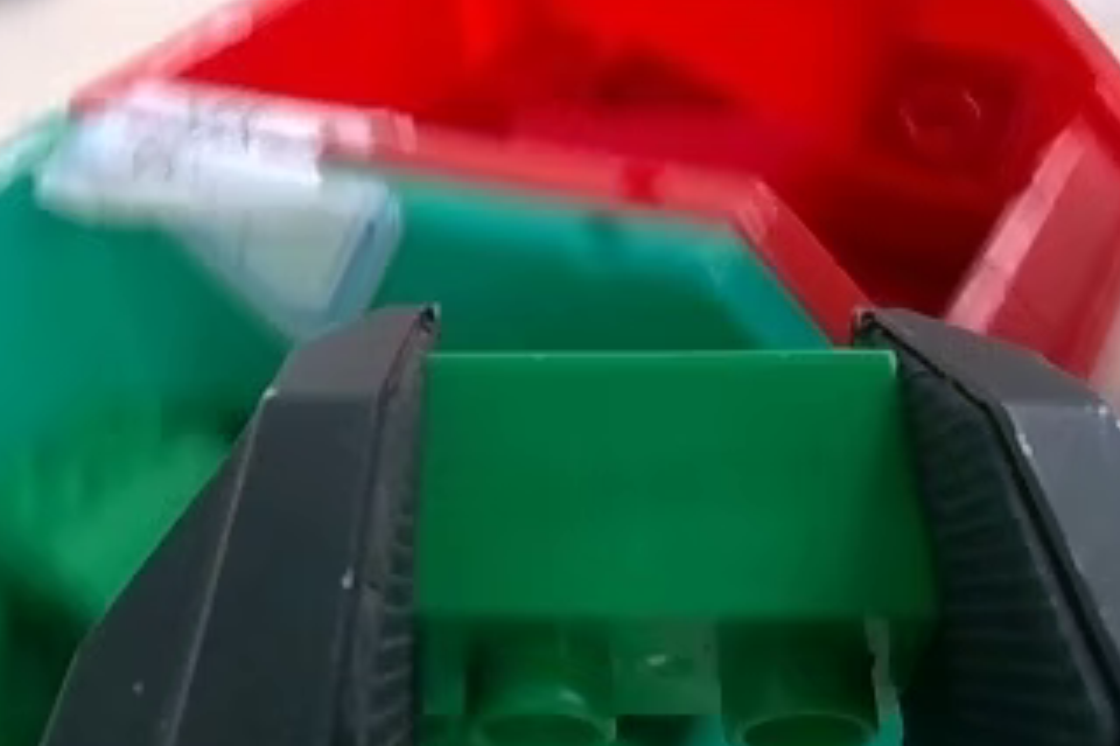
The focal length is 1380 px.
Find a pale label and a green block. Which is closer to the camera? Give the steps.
Pale label: pixel (222, 176), depth ~ 22.7 cm
Green block: pixel (656, 488), depth ~ 8.9 cm
Compare the depths: 8.9 < 22.7
Answer: green block
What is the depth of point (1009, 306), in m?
0.21
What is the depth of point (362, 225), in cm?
21.3
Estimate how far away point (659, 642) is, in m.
0.09
